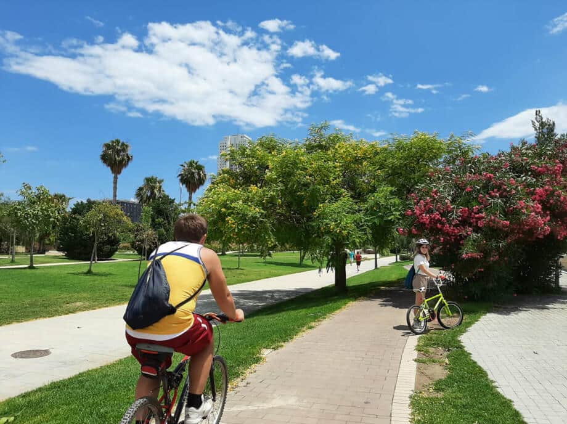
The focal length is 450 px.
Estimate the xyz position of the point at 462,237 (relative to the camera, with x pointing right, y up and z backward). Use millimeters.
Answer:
(4621, -660, -11672)

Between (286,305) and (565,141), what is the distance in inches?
394

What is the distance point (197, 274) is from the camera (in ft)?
9.37

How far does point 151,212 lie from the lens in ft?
78.0

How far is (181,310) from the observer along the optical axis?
2793 millimetres

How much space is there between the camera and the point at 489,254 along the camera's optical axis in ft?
37.0

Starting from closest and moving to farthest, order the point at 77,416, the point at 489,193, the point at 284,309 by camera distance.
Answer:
the point at 77,416
the point at 489,193
the point at 284,309

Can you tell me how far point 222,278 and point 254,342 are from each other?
17.3 ft

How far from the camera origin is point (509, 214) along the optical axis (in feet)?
36.7

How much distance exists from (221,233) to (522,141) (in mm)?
9911

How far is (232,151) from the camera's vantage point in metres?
18.0

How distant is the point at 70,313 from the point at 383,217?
31.8ft

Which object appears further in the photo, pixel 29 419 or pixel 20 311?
pixel 20 311

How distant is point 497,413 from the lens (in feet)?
14.4

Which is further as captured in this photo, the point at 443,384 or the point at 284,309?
the point at 284,309

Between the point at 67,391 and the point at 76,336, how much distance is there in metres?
4.73

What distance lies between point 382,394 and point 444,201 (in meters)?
7.90

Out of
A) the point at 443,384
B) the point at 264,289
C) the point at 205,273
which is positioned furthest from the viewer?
the point at 264,289

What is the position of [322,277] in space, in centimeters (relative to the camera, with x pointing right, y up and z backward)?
(248, -423, -2917)

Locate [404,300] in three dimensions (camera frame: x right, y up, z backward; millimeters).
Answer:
(3734, -2727, -13945)

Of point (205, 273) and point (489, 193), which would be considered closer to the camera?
point (205, 273)

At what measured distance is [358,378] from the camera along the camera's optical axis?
5672 millimetres

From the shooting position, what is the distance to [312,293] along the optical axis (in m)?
19.5
